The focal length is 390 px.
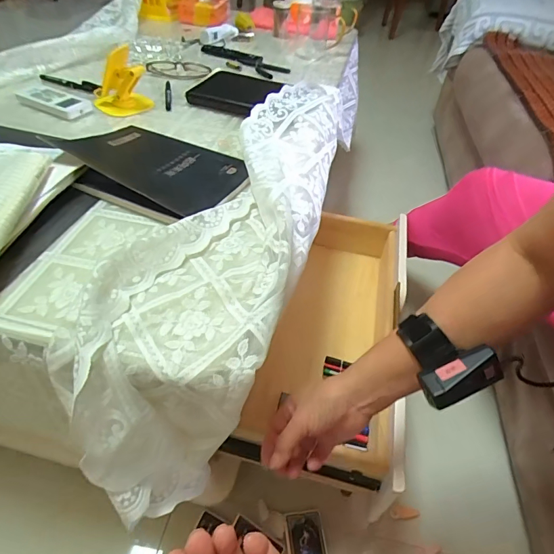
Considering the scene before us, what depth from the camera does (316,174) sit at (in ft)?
1.960

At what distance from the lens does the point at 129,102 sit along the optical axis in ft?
2.308

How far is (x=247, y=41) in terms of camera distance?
1040mm

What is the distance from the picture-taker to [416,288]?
0.990 m

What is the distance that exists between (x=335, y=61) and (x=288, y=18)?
21.6 centimetres

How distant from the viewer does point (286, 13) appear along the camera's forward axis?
3.613ft

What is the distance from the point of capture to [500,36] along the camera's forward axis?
4.320ft

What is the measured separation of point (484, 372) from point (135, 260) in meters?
0.345

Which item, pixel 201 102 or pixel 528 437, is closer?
pixel 528 437

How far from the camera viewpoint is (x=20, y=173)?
1.520 feet

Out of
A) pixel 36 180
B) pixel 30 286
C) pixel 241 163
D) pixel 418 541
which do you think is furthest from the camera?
pixel 418 541

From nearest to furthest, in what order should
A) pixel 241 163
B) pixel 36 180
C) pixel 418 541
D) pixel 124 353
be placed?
pixel 124 353
pixel 36 180
pixel 241 163
pixel 418 541

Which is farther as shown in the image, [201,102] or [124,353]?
[201,102]

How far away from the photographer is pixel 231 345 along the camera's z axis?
13.61 inches

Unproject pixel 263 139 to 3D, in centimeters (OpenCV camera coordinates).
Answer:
(-2.1, -21.9, 62.6)

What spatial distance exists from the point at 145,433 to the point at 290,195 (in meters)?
0.320

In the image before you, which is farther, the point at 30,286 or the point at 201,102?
the point at 201,102

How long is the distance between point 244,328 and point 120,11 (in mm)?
1129

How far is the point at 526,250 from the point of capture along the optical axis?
344 millimetres

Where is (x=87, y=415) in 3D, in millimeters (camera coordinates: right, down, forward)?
(-170, 124, 350)

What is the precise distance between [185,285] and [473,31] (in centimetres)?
146.1

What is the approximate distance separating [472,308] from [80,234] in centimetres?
42.2

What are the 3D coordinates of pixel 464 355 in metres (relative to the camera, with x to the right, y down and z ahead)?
(0.168, 0.071, 0.352)
